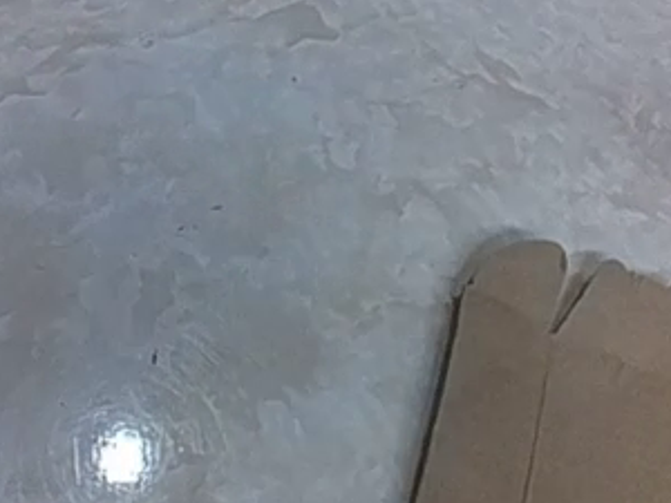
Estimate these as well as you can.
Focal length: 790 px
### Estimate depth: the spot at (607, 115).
43.5 cm.

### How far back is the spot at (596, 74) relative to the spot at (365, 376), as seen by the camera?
11.4 cm.

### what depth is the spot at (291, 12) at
40.1 cm.

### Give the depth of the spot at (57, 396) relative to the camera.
29.3 cm.

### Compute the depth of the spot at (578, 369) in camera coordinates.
36.0 cm.

